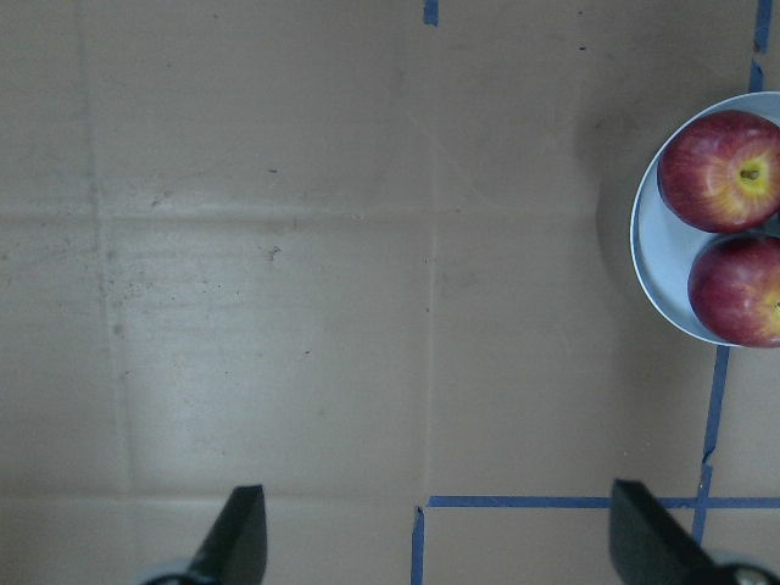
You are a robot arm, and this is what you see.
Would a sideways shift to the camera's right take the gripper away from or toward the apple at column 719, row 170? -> Toward.
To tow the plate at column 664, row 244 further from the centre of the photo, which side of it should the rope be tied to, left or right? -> Right.
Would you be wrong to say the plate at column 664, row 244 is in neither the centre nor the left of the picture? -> No.
